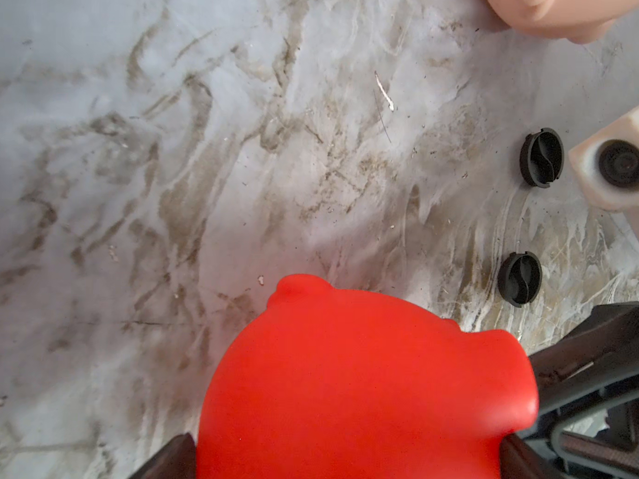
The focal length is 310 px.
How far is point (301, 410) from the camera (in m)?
0.079
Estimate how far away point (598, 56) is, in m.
0.226
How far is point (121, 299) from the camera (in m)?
0.128
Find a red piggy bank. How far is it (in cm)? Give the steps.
Pixel: (363, 406)
Opposite edges: (203, 406), (537, 406)
Apparent size = 537 - 203 = 334 px
True size ≈ 9.0 cm
Depth = focal length * true size / apparent size = 310 * 9.0 / 334 = 8.4 cm
